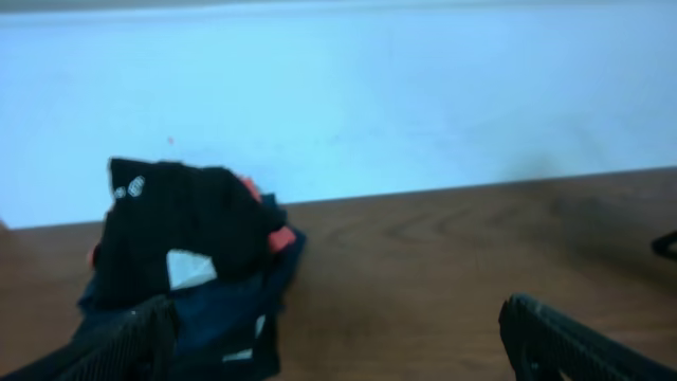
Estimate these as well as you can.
Question: Farther one, pixel x=165, y=287 or pixel x=432, y=164?
Answer: pixel x=432, y=164

Question: What's the camera depth reading for pixel x=221, y=106 (metres)? Just the number.
Answer: 0.535

Question: Tell me the distance from the viewpoint to pixel x=416, y=303. Measure in metres. Just the number.
Answer: 0.530

Question: Depth to pixel x=23, y=127, please. Measure in metres. Just the number.
Answer: 0.514

Question: From where the camera is, is pixel x=471, y=42 the more distant one compared to pixel x=659, y=188? Answer yes or no.
Answer: No

